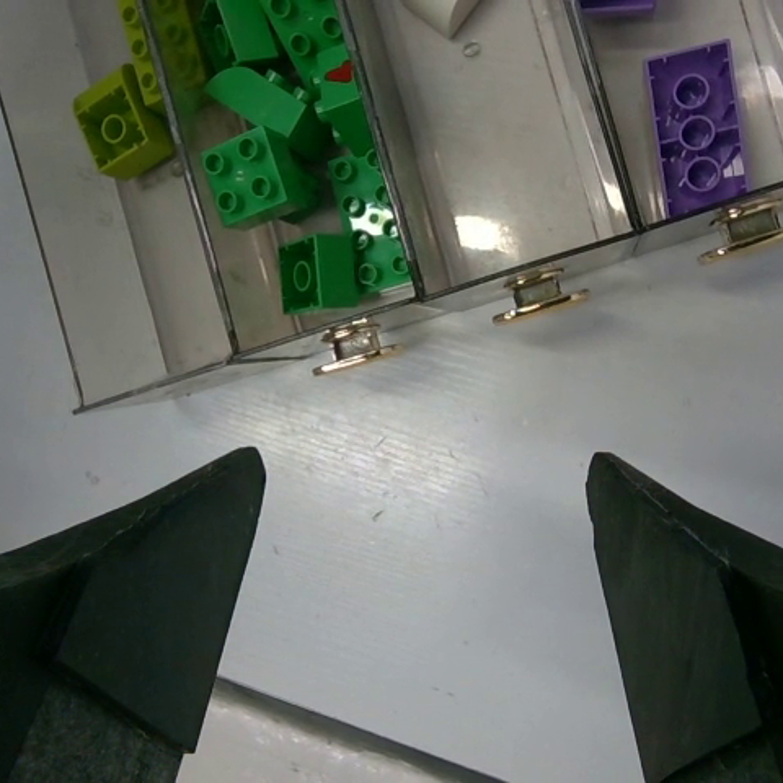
Which side of the dark green lego @ (x=256, y=178), left or right from the camera's view, can a gripper come in from sideways with no risk of bumping the yellow-green lego @ (x=129, y=142)?
Answer:
Right.
Of the yellow-green lego @ (x=129, y=142) or the purple brick @ (x=690, y=82), which one would someone be wrong to call the one on the left in this photo?
Answer:
The purple brick.
If the goal is to get the purple brick @ (x=690, y=82) nearer the photo's vertical midline, should I tap its right or left side?
Answer:
Right.
